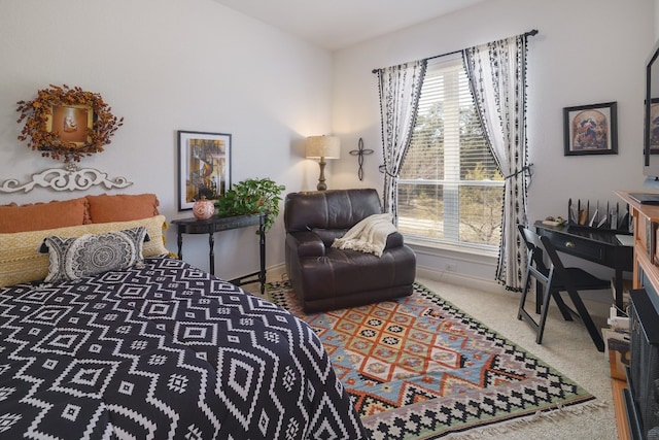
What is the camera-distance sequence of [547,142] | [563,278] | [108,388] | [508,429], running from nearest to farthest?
[108,388] → [508,429] → [563,278] → [547,142]

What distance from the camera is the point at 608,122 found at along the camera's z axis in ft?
8.96

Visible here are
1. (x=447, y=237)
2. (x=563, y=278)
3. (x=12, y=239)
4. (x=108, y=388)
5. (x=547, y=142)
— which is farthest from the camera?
(x=447, y=237)

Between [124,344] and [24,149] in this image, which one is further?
[24,149]

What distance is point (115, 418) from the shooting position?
3.05 ft

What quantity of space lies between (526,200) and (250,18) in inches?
135

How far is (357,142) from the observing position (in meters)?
4.52

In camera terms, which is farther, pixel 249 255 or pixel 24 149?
pixel 249 255

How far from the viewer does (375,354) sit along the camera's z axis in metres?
2.32

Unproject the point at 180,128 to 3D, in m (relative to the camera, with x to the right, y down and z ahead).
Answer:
(-1.40, -0.86, 3.20)

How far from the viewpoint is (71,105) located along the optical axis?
98.1 inches

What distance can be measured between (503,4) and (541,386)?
3.31 m

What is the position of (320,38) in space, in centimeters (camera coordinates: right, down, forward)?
(-11, -229, 430)

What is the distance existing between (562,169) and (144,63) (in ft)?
12.3

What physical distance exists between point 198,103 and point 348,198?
1.85 meters

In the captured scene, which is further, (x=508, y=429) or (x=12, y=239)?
(x=12, y=239)

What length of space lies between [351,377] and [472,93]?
9.62 ft

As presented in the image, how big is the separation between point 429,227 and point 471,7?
2.33m

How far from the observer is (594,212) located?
283 centimetres

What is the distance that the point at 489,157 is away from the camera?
3.48 metres

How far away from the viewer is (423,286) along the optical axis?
3.68 metres

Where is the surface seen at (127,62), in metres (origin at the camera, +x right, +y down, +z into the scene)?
(-1.67, -1.30, 2.81)

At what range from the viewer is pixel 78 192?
2.62 m
